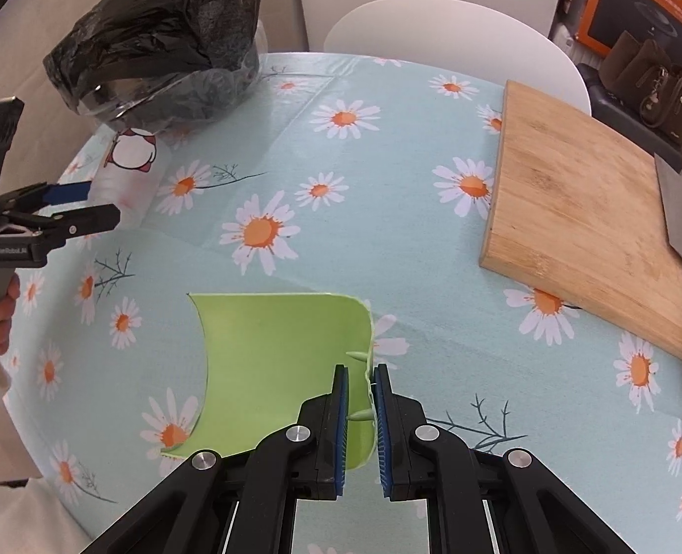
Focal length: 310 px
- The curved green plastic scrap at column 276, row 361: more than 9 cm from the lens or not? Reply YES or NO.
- YES.
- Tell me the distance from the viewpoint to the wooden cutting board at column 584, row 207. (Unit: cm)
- ~17.7 cm.
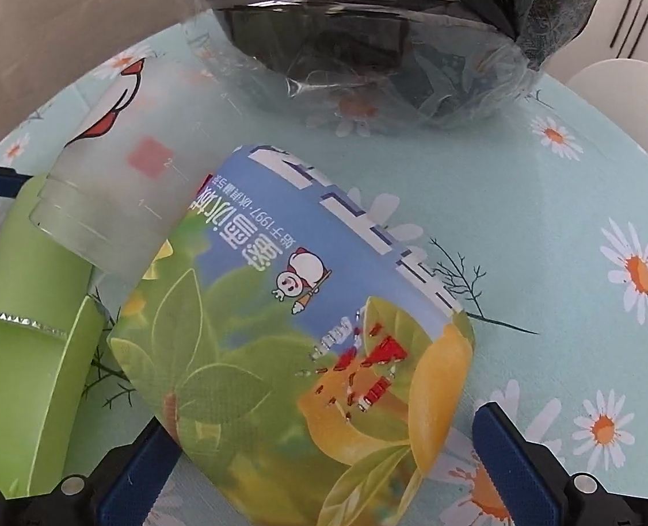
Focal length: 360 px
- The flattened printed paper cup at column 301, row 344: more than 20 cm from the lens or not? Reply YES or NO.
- NO.
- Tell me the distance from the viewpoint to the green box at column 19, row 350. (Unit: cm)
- ~11.3 cm.
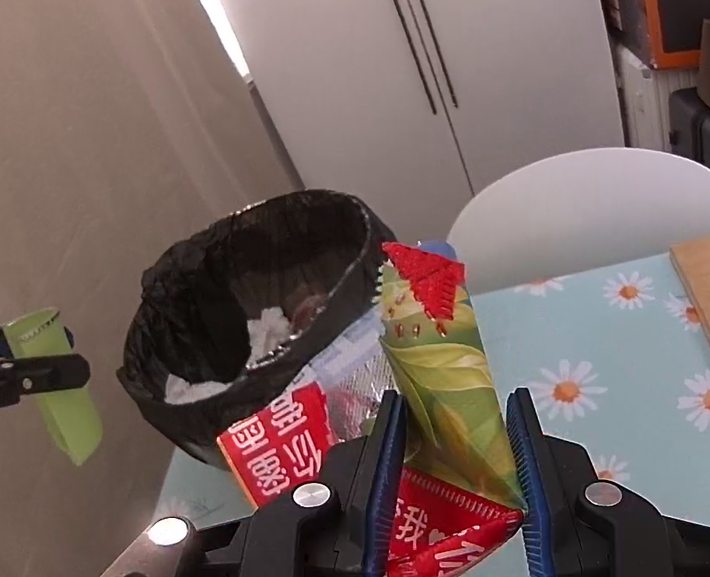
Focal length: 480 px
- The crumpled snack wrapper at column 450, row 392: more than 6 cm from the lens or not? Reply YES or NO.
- YES.
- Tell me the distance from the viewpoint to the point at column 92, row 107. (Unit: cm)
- ~74.4 cm.
